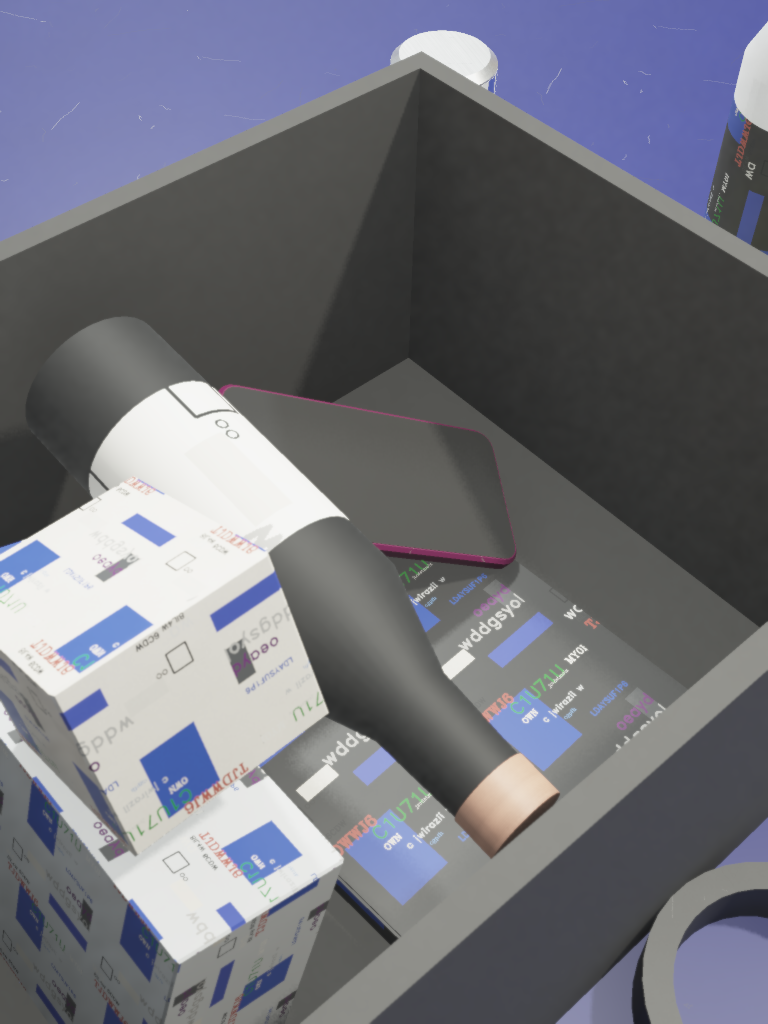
[request] How far does the camera sit from the phone seen at (393, 476)?
[reply] around 54.3 centimetres
[request] Seen from the camera, which is farther off, the box seen at (149, 658) or the bottle seen at (319, 560)?
[reply] the bottle
[request] Is the surface at (676, 943) less than 85 centimetres out from the lens? (yes/no)
[reply] yes
[request] Next, the distance between the phone seen at (393, 476) and the surface at (676, 943).
[reply] around 21.6 centimetres
[request] Estimate the distance from the camera to the surface at (504, 83).
[reply] around 85.9 centimetres
[request] In three-dimensional space, how far apart are the box seen at (149, 658) and the bottle seen at (319, 560)?
[reply] around 10.4 centimetres
[request] Please report the distance between the lens and the surface at (136, 466).
[reply] around 43.7 centimetres
